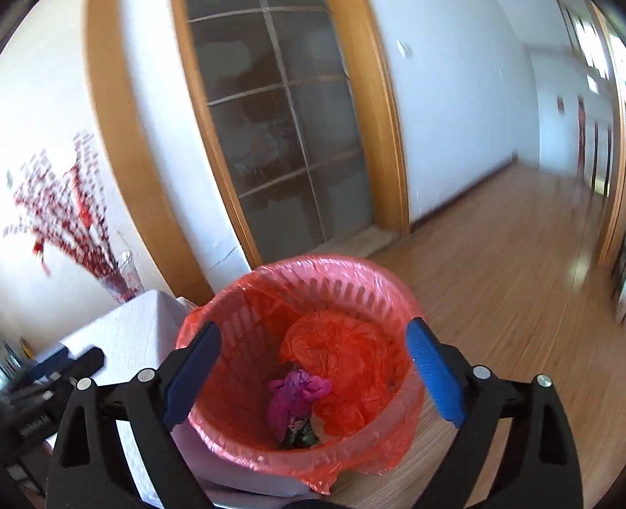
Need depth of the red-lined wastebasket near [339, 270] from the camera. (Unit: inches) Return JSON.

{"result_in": 13.7}

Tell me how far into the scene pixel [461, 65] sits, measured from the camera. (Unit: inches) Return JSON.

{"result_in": 53.0}

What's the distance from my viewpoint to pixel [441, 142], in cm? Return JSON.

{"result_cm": 149.5}

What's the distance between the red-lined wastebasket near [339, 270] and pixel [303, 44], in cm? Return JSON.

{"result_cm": 141.0}

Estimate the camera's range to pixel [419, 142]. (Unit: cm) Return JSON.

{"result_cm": 138.2}

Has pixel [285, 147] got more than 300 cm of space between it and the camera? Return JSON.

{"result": false}

